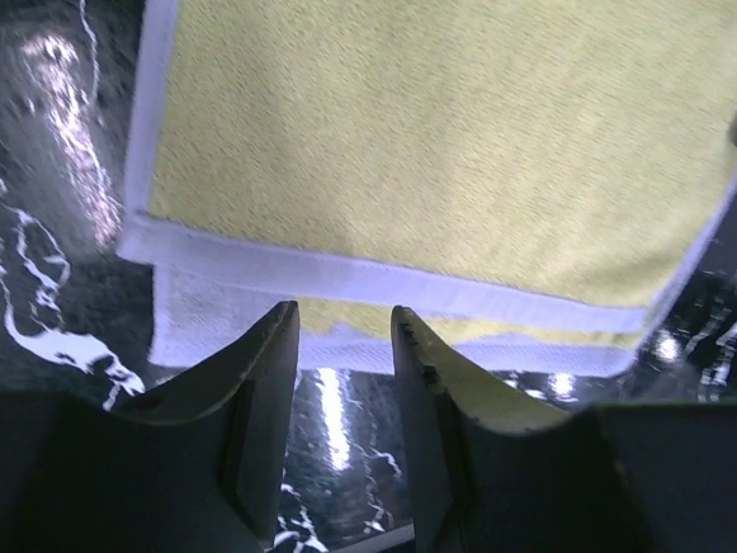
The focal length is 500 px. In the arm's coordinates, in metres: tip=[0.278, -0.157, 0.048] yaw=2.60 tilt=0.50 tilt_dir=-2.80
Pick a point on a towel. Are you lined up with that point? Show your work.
Towel: pixel (473, 135)
Spot straight below the gripper: (312, 261)
Gap right in the picture ≈ 0.059 m
Gap up in the picture ≈ 0.043 m
Picture right, in the arm's axes = (cos(yaw), sin(yaw)) = (cos(2.60), sin(2.60)) = (-0.857, 0.516)
Picture up, in the arm's axes = (-sin(yaw), cos(yaw)) = (-0.516, -0.857)
Move = gap right × picture right + gap up × picture up = 0.059 × (-0.857, 0.516) + 0.043 × (-0.516, -0.857) = (-0.073, -0.006) m
Goal = tip + move = (0.278, -0.157) + (-0.073, -0.006) = (0.205, -0.163) m
Length of the move = √((-0.073)² + (-0.006)²) = 0.073 m
Lined up (within 0.02 m)? 0.073 ≥ 0.02, so no
